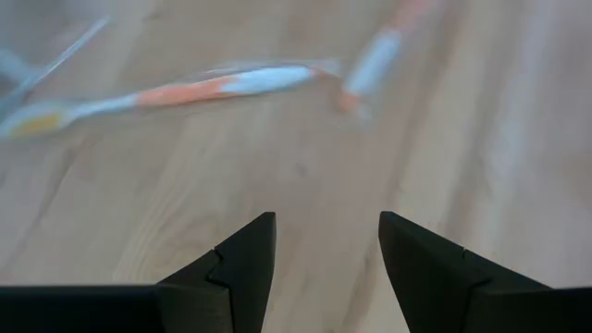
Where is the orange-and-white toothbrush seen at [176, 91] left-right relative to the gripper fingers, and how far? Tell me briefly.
Looks like 8.3 cm to the left.
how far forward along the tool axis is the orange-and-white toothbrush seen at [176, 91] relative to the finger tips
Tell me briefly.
Estimated 8.7 cm.
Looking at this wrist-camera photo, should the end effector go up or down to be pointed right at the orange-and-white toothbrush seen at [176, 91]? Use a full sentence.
It has to go up to point at the orange-and-white toothbrush seen at [176, 91].
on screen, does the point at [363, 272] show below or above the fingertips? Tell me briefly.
The point at [363, 272] appears below the fingertips in the frame.
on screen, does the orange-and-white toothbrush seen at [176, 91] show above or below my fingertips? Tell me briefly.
The orange-and-white toothbrush seen at [176, 91] appears above the fingertips in the image.
